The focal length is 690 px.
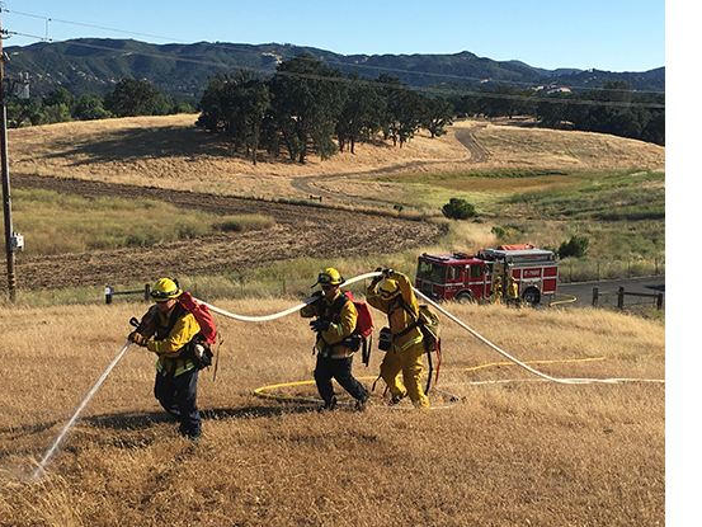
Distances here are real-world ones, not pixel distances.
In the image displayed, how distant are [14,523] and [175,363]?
2401mm

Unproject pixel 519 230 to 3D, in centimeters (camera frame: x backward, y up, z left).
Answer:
(-4947, 232, -1184)

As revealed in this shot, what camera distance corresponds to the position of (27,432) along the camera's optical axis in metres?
8.15

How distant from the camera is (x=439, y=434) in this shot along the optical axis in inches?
314

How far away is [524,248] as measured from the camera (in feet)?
91.4

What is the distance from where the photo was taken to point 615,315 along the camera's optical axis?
23.4 m

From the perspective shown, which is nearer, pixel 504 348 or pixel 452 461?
pixel 452 461

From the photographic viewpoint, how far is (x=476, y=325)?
19.6m

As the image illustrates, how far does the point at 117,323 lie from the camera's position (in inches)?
680

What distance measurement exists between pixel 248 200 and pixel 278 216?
9604 millimetres

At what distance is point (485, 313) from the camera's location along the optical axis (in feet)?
74.1

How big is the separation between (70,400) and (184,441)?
133 inches

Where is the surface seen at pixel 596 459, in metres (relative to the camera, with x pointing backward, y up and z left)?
(-7.40, -2.04, -2.56)

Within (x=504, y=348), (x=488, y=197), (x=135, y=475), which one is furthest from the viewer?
(x=488, y=197)

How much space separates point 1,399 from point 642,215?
5694 cm

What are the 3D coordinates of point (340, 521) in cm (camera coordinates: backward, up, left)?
(-574, -213, 8)

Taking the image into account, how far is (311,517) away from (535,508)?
1.93 metres

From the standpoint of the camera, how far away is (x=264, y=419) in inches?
332

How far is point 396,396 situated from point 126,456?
3946 millimetres

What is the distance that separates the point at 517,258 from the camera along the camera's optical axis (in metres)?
27.0

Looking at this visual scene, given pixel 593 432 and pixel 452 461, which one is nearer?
pixel 452 461

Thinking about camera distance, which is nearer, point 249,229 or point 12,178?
point 249,229

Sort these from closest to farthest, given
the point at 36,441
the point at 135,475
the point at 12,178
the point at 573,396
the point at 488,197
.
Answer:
the point at 135,475
the point at 36,441
the point at 573,396
the point at 12,178
the point at 488,197
